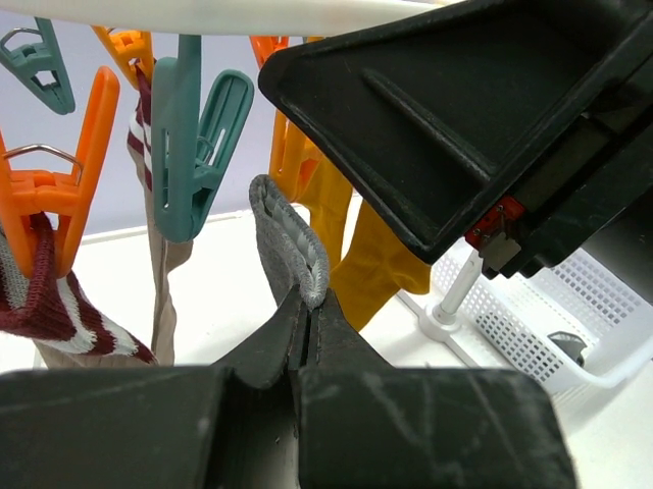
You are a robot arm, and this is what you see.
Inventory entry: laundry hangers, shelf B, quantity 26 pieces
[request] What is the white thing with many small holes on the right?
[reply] It is a white plastic basket.
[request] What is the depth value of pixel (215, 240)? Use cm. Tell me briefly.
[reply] I'd estimate 62.7 centimeters.
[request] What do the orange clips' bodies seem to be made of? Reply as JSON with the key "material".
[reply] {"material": "plastic"}
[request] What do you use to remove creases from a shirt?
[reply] An iron
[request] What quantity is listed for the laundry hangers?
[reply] The listed quantity is 26 pieces.
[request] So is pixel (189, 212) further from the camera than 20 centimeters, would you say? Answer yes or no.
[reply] no
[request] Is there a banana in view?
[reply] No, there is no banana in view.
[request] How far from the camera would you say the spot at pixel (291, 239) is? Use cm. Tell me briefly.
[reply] 14.6 centimeters or so.
